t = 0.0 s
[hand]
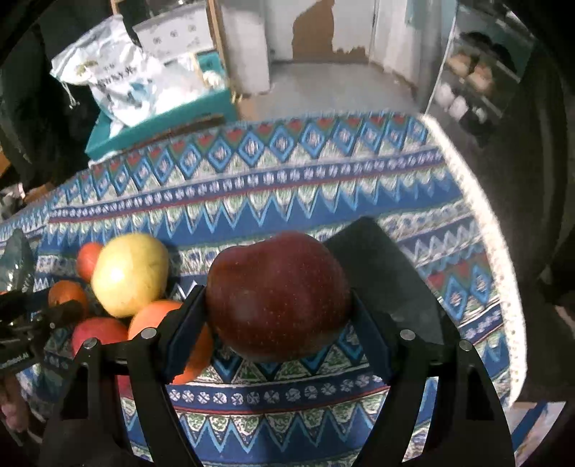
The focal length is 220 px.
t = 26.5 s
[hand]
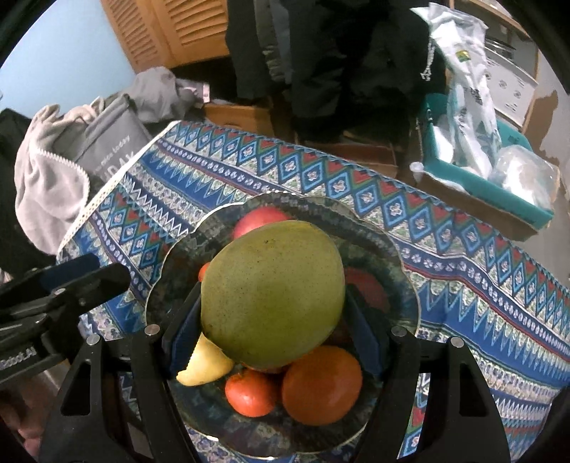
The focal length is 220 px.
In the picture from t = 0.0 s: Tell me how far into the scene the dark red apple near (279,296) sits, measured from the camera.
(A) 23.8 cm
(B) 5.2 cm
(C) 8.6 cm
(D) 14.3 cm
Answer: (C)
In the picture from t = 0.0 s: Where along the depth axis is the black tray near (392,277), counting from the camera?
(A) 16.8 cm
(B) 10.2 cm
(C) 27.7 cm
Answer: (A)
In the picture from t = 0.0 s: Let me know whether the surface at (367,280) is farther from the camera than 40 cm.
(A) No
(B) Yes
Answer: (A)
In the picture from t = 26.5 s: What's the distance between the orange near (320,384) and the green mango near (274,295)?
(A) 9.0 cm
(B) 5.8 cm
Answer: (A)
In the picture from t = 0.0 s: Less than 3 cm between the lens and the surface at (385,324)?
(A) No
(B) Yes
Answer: (A)
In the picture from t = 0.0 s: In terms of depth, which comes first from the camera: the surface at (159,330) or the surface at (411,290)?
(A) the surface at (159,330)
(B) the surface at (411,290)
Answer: (A)
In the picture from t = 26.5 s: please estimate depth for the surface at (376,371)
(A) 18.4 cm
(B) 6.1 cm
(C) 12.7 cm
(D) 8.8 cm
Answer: (B)
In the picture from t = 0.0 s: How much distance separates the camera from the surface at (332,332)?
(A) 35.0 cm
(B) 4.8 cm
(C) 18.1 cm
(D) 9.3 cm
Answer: (D)
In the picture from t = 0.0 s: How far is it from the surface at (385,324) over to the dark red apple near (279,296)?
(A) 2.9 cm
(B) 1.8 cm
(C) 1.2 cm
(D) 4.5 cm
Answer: (D)
